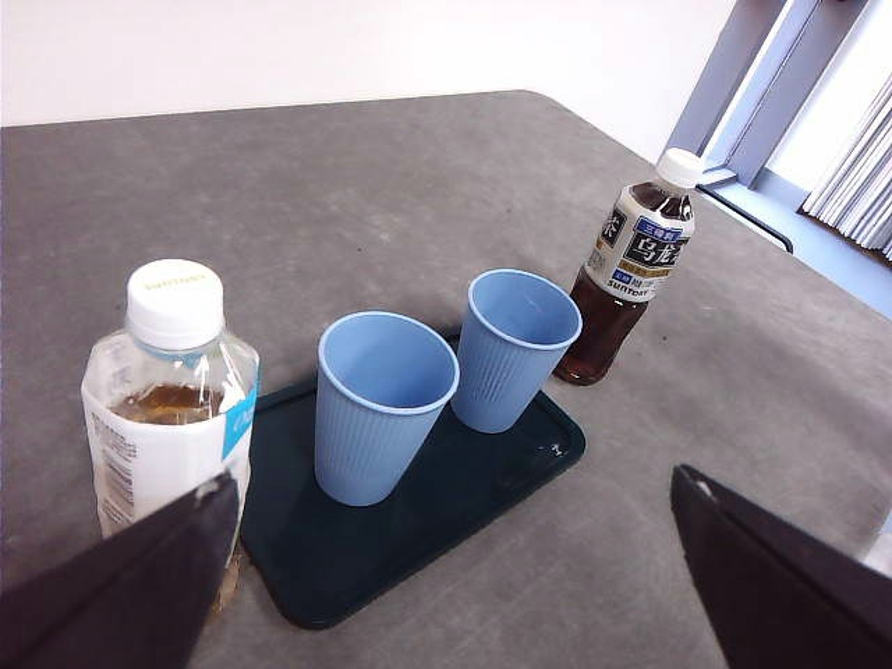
Operator: From the tips of the fingers, how far forward along the approach axis is the white cap at column 174, row 296? Roughly is fine. Use a full sentence.
Robot: In the pointing direction, the distance still to close between the jaws and the white cap at column 174, row 296 is 4 in.
Operator: What's the distance from the claw tips to the bottle at column 648, row 229? Roughly is fine. Use a full sentence.
Robot: Measured from the fingertips, the bottle at column 648, row 229 is 15 in away.
Operator: Relative to the gripper's current aim, how far over and up or down is the tray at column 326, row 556? Roughly is fine. Use a full sentence.
Robot: The alignment correction needed for the tray in the gripper's frame is 3 in to the left and 8 in down.
Operator: Is the white cap at column 174, row 296 sitting left or right of the fingertips? Use a full sentence.
Robot: From the hand's current position, the white cap at column 174, row 296 is to the left.
Operator: How far is the tray from where the picture was taken? Roughly is fine. Use a full sentence.
Robot: The camera sees the tray at a depth of 15 in.
